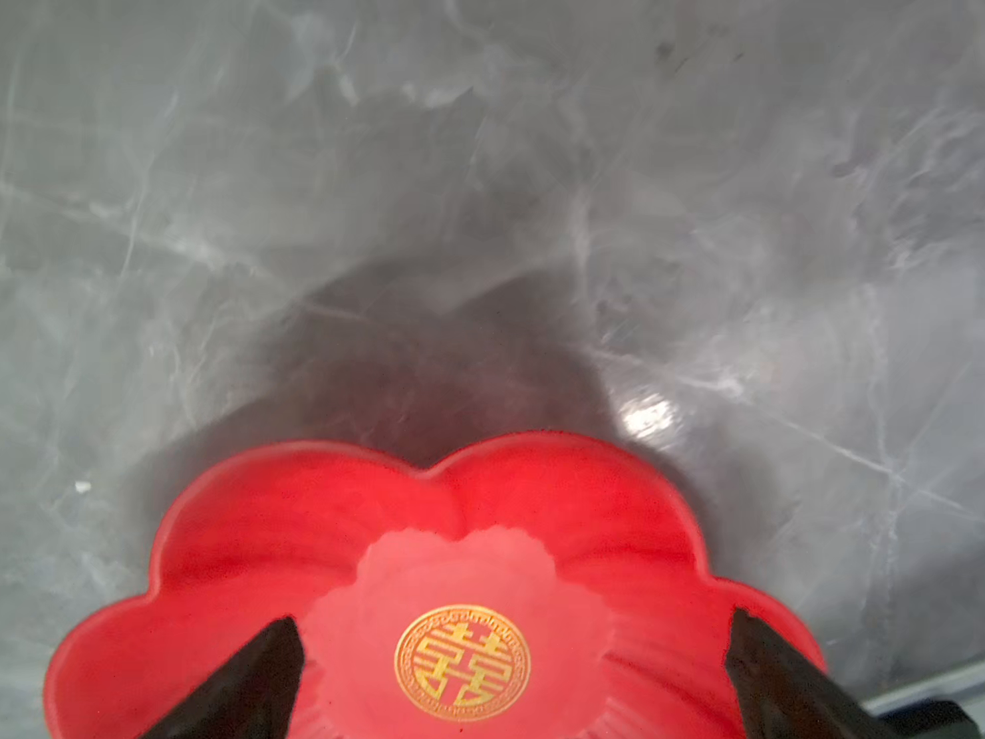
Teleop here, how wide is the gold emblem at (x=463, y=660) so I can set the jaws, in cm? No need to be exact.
6 cm
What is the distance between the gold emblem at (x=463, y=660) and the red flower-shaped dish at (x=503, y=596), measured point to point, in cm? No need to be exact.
4 cm
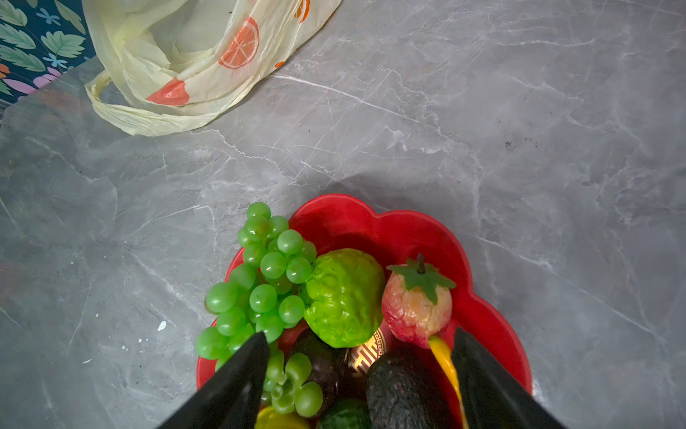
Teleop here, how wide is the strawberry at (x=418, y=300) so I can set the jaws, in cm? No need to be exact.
5 cm
